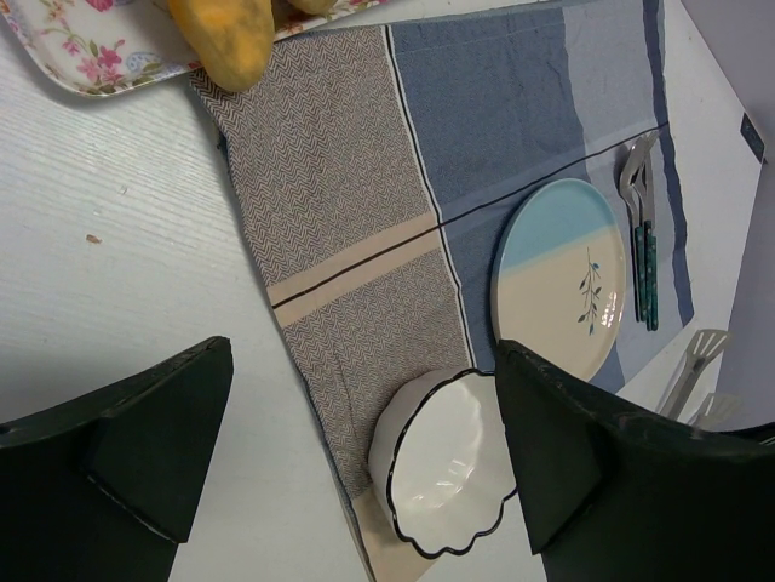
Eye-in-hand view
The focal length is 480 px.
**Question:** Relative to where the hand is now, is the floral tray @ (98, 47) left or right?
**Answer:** Left

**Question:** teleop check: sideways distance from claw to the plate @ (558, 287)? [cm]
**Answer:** Right 17.8cm

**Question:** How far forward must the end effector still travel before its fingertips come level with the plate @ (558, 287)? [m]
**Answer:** 0.215m

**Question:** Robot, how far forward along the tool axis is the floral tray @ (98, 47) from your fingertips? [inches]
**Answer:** 6.3in

